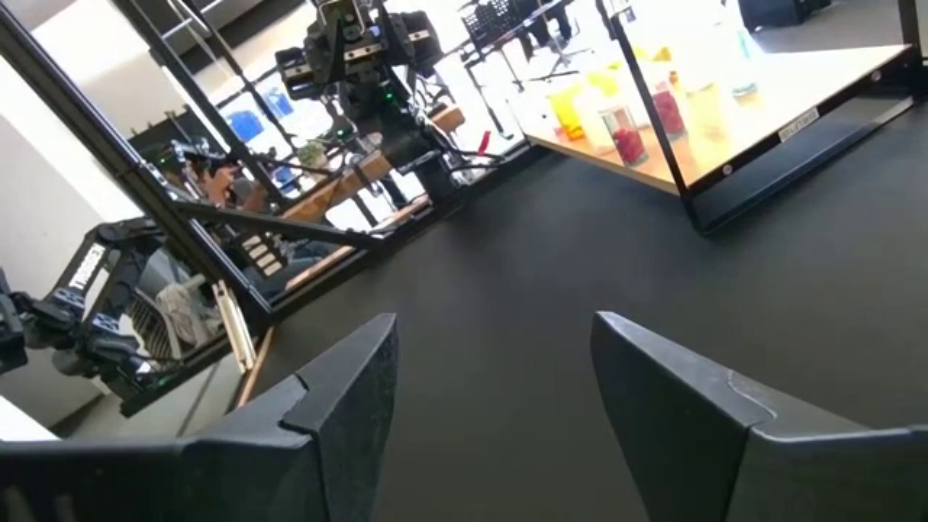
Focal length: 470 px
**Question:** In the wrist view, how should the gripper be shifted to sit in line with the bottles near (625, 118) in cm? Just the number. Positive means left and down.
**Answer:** -15, -2

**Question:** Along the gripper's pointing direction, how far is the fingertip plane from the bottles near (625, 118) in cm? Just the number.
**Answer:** 39

